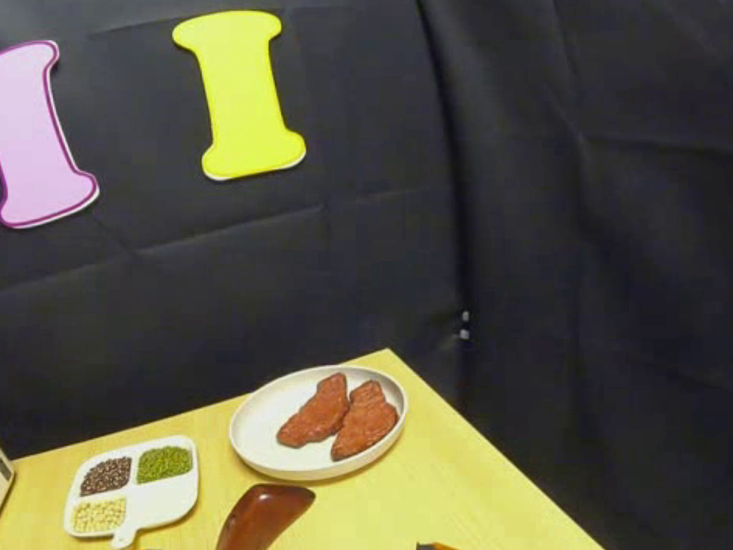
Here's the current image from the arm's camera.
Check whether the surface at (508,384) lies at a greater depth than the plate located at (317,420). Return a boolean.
true
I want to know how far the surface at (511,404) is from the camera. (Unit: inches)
35.3in
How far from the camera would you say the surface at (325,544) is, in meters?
0.356m
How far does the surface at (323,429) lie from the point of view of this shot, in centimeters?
50.1cm
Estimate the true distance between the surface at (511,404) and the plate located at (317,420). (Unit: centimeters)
51.5cm
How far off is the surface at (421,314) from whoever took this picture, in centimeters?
89.8cm
